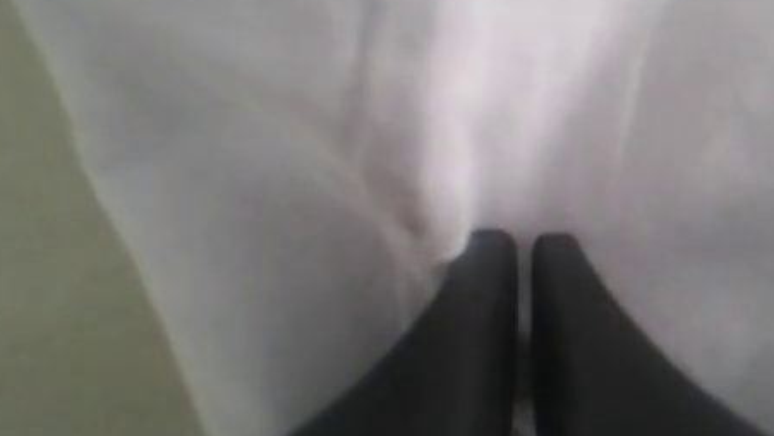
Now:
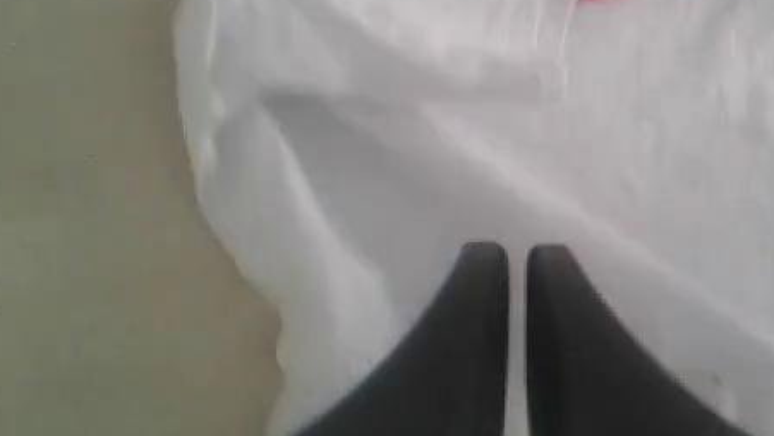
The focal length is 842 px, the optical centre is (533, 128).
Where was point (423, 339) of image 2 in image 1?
on the gripper
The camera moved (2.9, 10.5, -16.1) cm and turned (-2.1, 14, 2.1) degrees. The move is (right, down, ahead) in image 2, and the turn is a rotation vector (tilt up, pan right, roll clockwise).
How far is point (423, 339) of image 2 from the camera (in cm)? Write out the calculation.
Match in image 1: it moves with the camera, so can't triangulate
Depth ≈ 8.8 cm
